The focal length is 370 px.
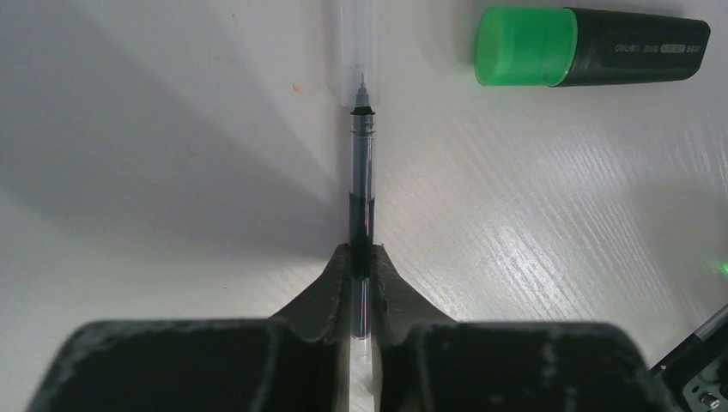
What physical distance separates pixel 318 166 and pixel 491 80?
69 mm

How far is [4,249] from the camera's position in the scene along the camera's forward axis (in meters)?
0.118

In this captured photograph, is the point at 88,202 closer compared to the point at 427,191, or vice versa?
the point at 88,202

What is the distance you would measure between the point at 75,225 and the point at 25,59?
0.167ft

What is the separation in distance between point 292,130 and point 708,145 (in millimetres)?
212

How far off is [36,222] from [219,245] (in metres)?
0.056

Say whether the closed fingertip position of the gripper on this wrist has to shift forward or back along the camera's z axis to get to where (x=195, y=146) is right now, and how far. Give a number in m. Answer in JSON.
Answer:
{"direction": "back", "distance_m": 0.026}

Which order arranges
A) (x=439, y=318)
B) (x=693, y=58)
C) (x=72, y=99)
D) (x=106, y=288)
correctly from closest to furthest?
(x=439, y=318), (x=72, y=99), (x=106, y=288), (x=693, y=58)

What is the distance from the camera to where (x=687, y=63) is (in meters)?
0.152

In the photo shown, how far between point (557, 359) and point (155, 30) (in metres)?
0.129

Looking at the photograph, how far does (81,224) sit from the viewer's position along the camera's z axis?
0.400 feet

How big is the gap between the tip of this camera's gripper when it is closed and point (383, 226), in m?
0.014

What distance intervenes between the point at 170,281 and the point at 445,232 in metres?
0.113

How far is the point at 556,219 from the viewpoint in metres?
0.179

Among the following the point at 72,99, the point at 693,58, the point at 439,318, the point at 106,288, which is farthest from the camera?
the point at 693,58

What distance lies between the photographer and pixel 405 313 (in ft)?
0.263

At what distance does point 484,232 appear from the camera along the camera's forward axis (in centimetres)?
16.9

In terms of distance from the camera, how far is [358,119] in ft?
0.433

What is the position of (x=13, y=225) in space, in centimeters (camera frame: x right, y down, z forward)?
(-11.2, 0.6, 11.7)

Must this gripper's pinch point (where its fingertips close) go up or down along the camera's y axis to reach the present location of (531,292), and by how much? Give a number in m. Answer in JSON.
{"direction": "down", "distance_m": 0.026}

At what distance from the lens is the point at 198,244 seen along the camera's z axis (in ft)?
0.443

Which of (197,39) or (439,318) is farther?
(197,39)

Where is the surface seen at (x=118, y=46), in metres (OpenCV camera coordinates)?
(-0.073, -0.048, 0.108)

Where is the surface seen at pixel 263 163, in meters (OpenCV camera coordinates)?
(-0.036, -0.016, 0.131)

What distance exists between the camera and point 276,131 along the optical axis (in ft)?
0.422

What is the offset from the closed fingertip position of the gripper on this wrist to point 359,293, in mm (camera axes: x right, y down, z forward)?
(-1, 17, 2)
